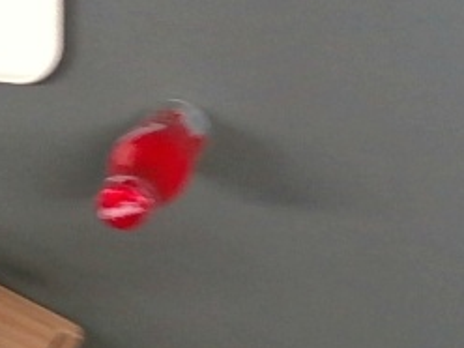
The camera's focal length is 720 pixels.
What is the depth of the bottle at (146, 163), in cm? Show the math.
Physical size ≈ 5.3 cm
Edges: (113, 146), (186, 183)
Size in pixels = sqrt((186 - 113)^2 + (183 - 146)^2) = 82 px
Distance = focal length * physical size / size in pixels = 720 * 5.3 / 82 = 46.5 cm
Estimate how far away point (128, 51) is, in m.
0.557
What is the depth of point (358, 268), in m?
0.608
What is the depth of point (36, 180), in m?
0.594
